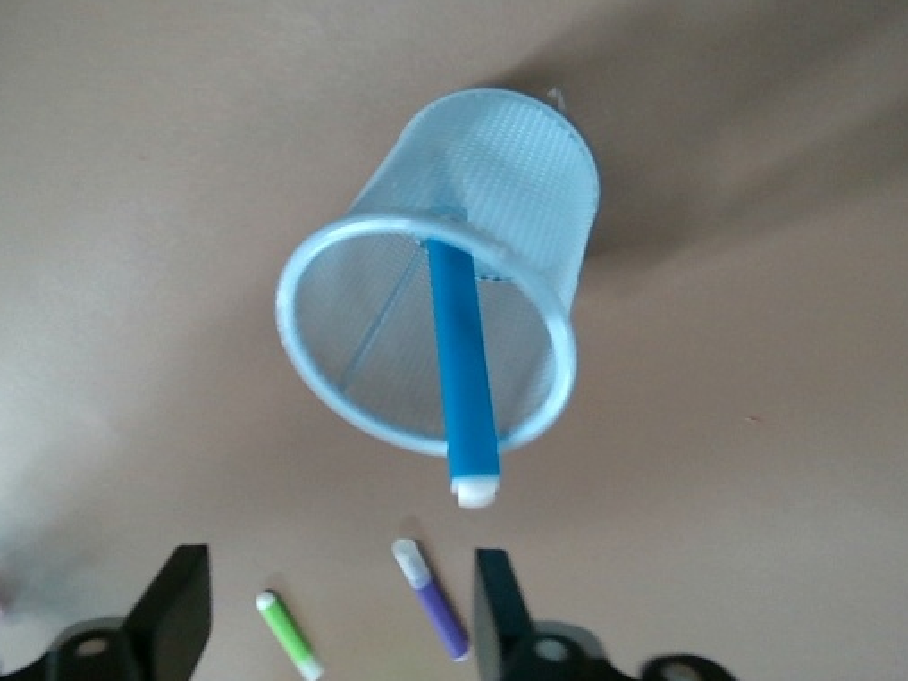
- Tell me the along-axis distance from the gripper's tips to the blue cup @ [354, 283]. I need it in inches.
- 3.5 in
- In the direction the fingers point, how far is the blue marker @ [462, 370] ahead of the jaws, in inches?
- 2.2 in
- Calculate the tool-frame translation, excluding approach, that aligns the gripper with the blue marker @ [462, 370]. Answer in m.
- Right 0.033 m, up 0.041 m
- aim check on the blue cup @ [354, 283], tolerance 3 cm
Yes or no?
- No
